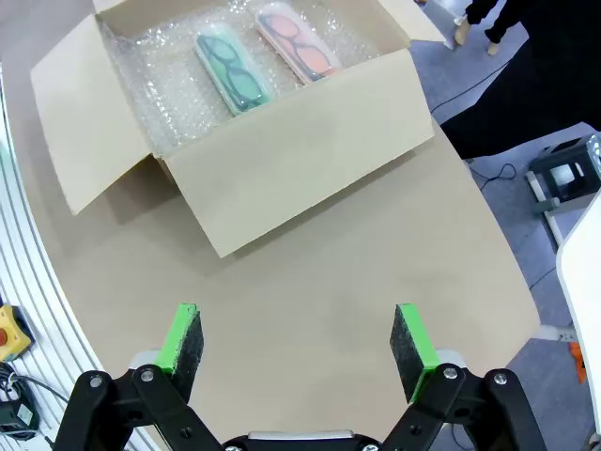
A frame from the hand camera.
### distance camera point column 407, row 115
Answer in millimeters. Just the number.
420

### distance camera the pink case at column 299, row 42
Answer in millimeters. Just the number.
446

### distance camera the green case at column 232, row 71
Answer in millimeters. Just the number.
423

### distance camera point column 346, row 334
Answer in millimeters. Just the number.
420

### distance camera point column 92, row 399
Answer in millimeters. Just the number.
76

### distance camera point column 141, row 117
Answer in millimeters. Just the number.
347

